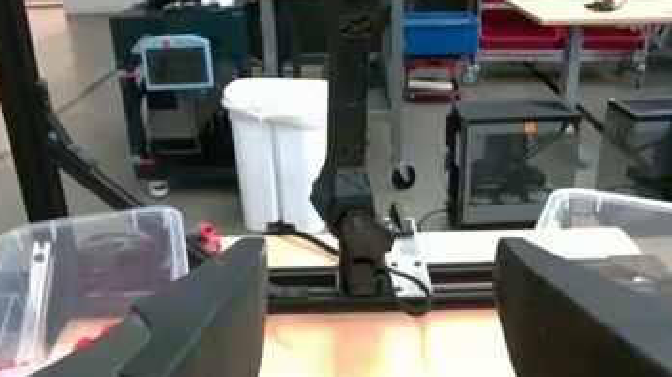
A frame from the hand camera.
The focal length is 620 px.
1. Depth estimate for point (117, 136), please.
Around 11.2 ft.
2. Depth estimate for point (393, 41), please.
Around 9.2 ft.
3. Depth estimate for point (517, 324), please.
Around 0.3 ft.
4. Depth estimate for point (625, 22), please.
Around 9.3 ft.
